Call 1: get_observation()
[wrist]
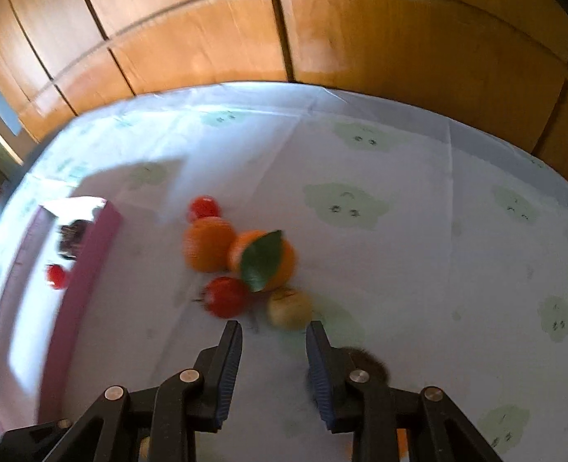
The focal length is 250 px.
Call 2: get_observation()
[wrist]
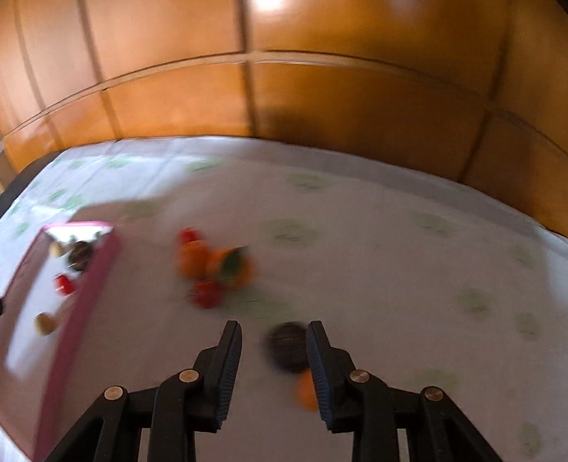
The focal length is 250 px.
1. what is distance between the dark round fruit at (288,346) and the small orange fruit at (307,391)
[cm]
roughly 3.9 centimeters
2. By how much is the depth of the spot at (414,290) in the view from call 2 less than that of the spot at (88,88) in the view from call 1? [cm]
21.1 centimeters
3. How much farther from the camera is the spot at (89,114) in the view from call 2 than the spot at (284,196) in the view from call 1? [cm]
27.4 centimeters
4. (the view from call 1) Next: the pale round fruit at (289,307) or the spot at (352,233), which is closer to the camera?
the pale round fruit at (289,307)
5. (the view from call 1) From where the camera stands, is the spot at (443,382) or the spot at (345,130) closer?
the spot at (443,382)
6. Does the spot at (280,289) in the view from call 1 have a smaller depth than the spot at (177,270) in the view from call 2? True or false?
true
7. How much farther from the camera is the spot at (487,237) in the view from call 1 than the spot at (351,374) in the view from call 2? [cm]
9.3 centimeters
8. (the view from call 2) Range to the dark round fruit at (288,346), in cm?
roughly 18.1 centimeters
